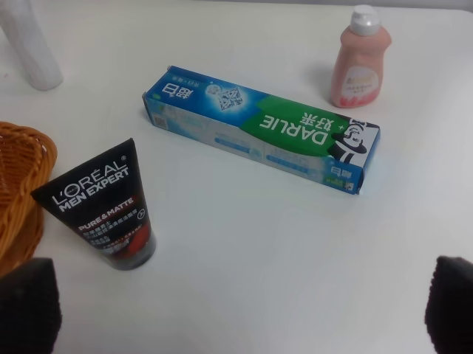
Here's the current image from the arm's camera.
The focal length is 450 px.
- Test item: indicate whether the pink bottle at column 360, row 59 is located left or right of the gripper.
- Right
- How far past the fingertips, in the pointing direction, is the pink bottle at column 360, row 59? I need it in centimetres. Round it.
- 34cm
